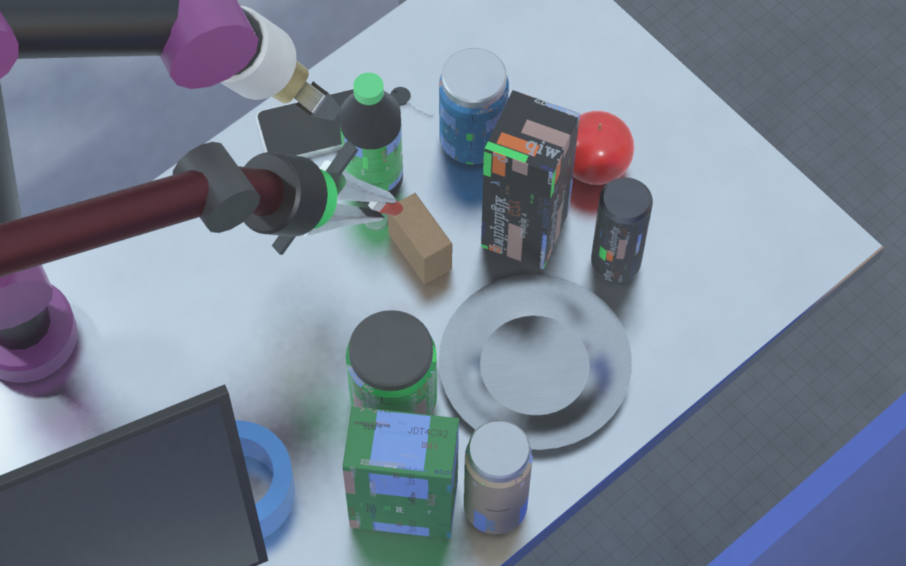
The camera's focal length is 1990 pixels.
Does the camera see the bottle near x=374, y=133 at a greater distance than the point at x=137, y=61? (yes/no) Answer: no
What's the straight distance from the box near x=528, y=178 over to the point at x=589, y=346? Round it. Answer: 0.2 m
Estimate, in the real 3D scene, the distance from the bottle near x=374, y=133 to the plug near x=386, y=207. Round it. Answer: 0.1 m
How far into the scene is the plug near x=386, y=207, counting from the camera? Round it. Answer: 1.9 m
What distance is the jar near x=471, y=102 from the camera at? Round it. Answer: 2.0 m
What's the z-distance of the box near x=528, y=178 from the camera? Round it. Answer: 1.9 m
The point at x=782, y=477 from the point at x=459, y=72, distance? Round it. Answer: 1.1 m
